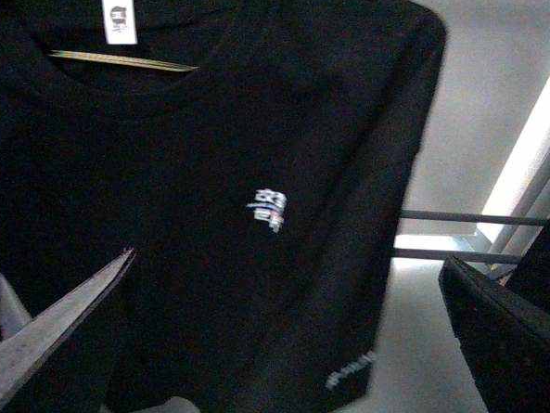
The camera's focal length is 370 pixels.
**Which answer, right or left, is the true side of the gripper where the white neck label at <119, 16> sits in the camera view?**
left

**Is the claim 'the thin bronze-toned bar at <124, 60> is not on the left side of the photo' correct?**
no

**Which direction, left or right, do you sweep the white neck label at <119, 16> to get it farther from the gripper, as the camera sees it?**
left

